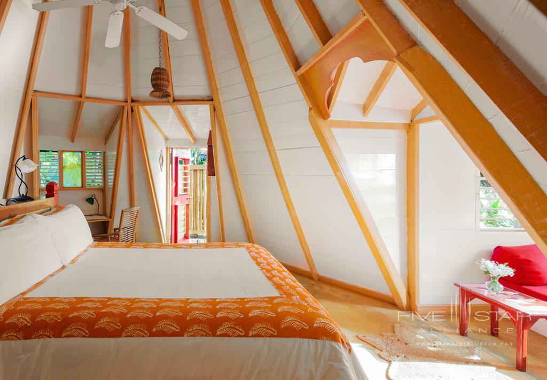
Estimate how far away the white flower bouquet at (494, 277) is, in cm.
244.9
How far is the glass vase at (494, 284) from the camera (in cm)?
244.9
